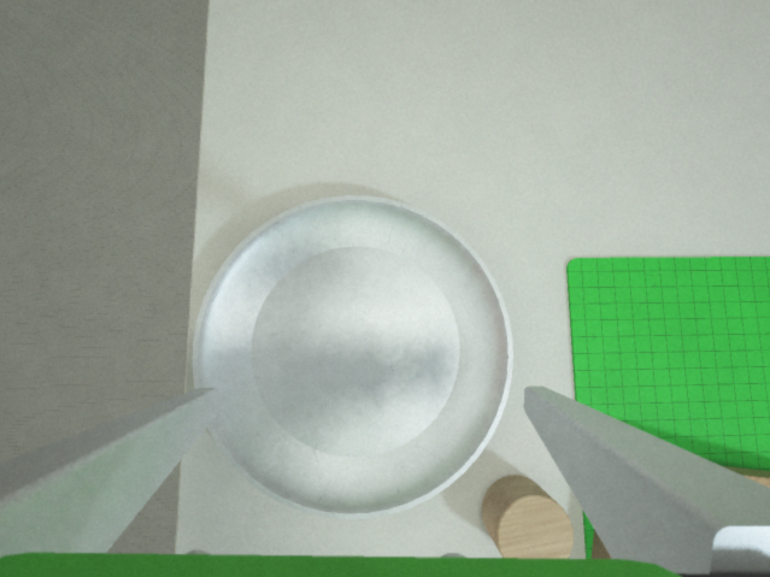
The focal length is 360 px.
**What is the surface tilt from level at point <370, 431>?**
0 deg

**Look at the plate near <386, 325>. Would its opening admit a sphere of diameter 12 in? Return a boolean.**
false

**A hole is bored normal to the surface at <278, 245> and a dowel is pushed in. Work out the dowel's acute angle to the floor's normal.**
23 deg

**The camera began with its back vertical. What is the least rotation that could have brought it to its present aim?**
83 deg

